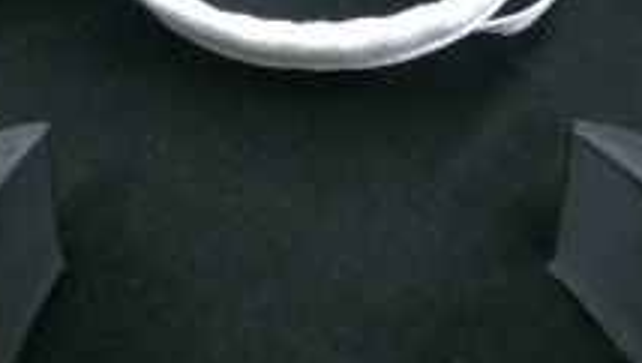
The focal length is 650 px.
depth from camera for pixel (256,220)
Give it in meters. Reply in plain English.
The distance between the lens and pixel (256,220) is 0.103 meters.
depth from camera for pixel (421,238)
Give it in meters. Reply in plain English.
The distance between the lens and pixel (421,238) is 0.104 meters.
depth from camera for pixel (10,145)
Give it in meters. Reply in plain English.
The distance between the lens and pixel (10,145) is 0.083 meters.
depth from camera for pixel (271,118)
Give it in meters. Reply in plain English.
The distance between the lens and pixel (271,118) is 0.117 meters.
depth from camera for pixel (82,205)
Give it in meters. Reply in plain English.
The distance between the lens and pixel (82,205) is 0.101 meters.
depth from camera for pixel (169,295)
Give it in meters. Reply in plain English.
The distance between the lens and pixel (169,295) is 0.096 meters.
